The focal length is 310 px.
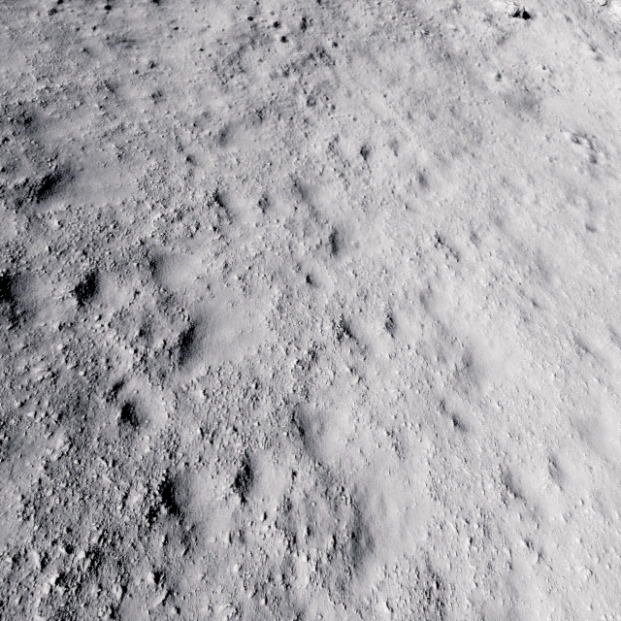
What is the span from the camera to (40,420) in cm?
427

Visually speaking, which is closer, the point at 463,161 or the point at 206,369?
the point at 206,369

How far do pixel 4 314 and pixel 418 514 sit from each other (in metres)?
7.26

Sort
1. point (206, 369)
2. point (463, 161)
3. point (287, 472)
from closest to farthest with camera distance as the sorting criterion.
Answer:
point (287, 472) → point (206, 369) → point (463, 161)

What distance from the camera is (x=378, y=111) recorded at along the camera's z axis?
1091cm

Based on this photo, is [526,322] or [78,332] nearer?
[78,332]

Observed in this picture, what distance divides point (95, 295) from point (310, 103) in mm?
8811

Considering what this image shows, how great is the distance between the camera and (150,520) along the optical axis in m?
4.16

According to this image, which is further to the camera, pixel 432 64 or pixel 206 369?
pixel 432 64

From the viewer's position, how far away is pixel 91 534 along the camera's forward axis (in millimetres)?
3906

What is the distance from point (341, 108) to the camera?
10.4m

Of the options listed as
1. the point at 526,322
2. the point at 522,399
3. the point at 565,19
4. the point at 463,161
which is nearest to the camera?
the point at 522,399

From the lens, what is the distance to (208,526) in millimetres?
4344

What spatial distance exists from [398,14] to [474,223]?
13680mm

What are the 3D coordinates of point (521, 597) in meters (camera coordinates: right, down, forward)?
(3.37, 4.57, 4.95)

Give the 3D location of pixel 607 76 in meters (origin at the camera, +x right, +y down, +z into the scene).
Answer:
(15.71, -12.38, 16.41)

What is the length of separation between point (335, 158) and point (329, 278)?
4262 millimetres

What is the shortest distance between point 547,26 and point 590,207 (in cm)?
1625

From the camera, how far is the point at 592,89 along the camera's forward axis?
598 inches

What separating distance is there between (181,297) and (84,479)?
10.0 feet

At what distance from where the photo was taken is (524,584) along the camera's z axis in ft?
16.6

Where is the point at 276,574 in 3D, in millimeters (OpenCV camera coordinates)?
(-481, 3696, 4340)

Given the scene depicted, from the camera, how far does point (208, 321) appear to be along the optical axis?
5.71 metres
